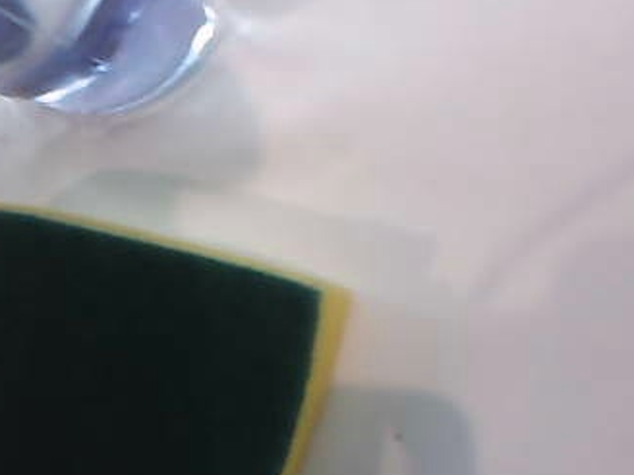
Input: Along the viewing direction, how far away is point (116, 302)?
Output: 148 mm
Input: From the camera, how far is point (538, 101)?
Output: 163 mm
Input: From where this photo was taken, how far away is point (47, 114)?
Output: 182 mm
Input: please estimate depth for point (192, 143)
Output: 175 mm
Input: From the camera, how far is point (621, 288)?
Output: 159 mm
